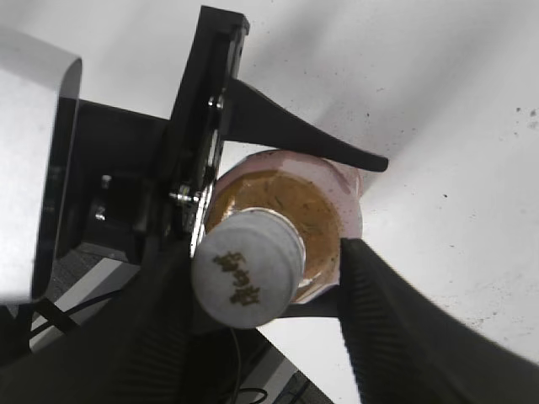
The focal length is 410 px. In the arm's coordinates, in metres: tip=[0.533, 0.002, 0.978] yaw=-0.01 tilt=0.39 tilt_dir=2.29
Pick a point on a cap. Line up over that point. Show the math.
Cap: pixel (247, 267)
Spot straight below the gripper: (267, 273)
Error right in the image ≈ -0.003 m
Error up in the image ≈ 0.005 m
Image right, in the arm's axes = (cos(yaw), sin(yaw)) = (cos(-0.01), sin(-0.01)) = (1.000, -0.010)
Image up, in the arm's axes = (-sin(yaw), cos(yaw)) = (0.010, 1.000)
Move = error right * image right + error up * image up = -0.003 * (1.000, -0.010) + 0.005 * (0.010, 1.000) = (-0.003, 0.005) m
New position = tip + move = (0.533, 0.002) + (-0.003, 0.005) = (0.530, 0.007) m
Distance to move = sqrt((-0.003)^2 + 0.005^2) = 0.006 m
Lined up to begin with (within 0.02 m)? 0.006 < 0.02, so yes
